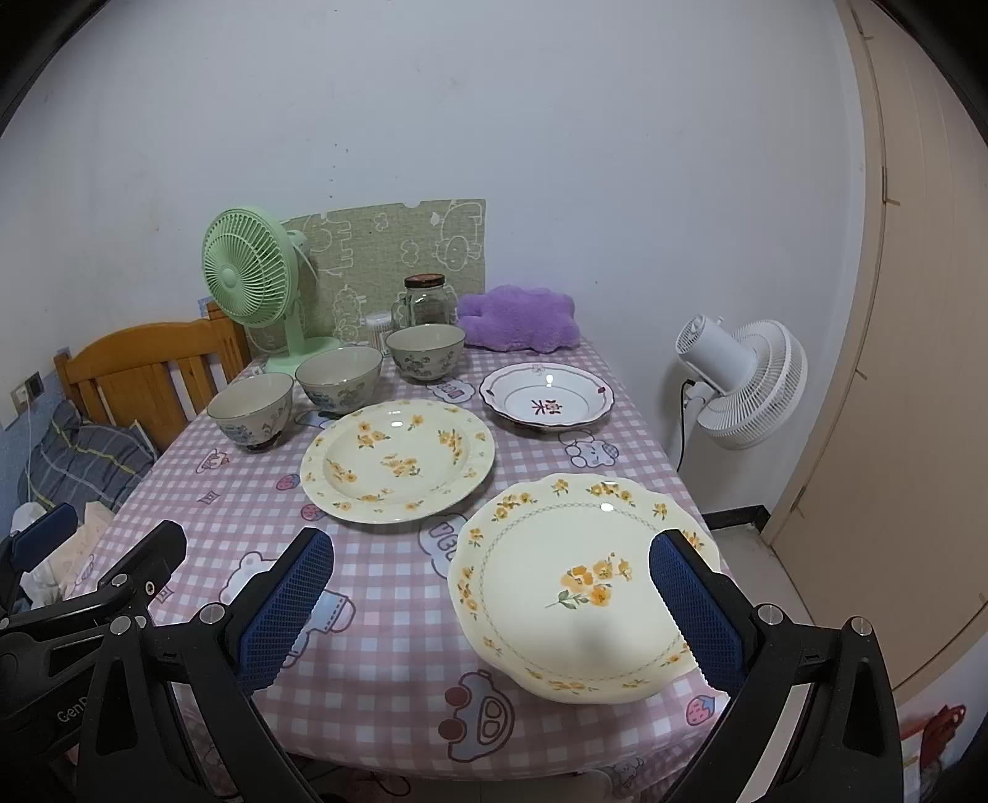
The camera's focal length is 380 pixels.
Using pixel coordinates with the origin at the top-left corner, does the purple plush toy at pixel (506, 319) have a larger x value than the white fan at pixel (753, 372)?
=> No
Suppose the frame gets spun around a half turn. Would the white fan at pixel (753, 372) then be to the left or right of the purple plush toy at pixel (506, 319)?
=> Left
